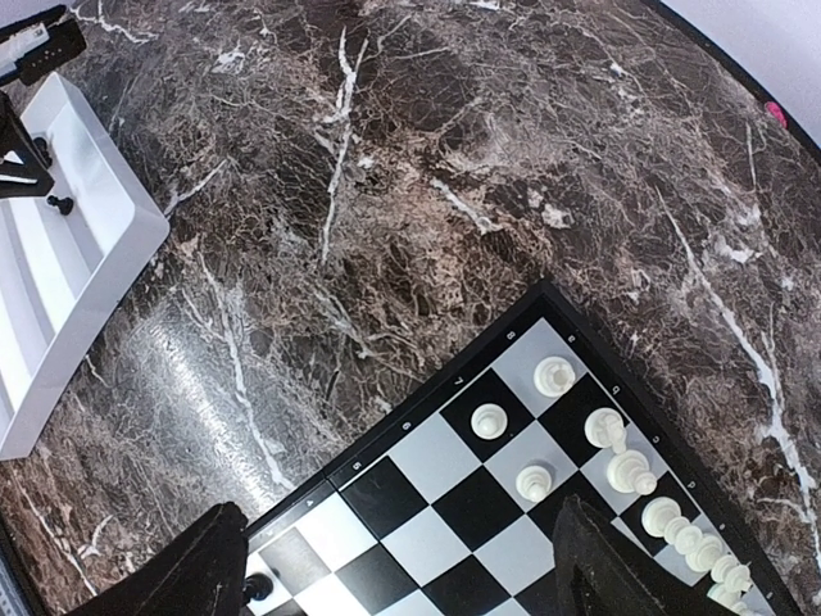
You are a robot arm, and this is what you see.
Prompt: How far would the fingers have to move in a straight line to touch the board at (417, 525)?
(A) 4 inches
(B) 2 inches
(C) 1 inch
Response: (A)

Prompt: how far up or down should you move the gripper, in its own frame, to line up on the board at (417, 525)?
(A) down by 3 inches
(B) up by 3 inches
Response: (A)

